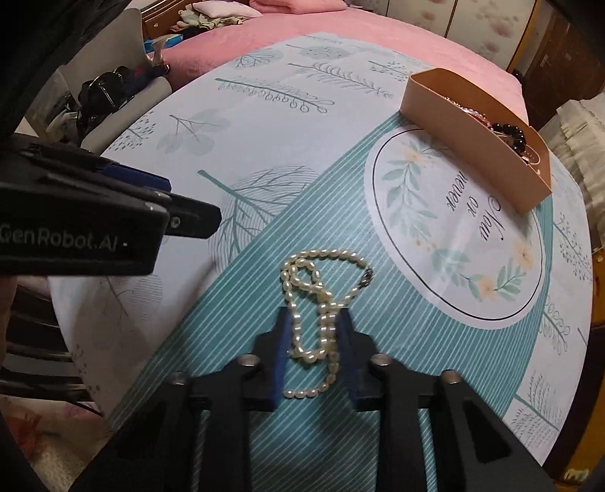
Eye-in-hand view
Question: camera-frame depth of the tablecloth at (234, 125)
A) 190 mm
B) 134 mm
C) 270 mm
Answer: A

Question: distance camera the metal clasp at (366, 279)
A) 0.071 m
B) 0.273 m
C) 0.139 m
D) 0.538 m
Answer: C

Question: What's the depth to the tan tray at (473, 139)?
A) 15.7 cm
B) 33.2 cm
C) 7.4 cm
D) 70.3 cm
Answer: A

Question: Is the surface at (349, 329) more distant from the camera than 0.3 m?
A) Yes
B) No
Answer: B

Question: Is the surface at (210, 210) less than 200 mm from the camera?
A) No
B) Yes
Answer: B

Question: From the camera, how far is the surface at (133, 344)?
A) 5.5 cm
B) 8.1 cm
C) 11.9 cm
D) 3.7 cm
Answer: C

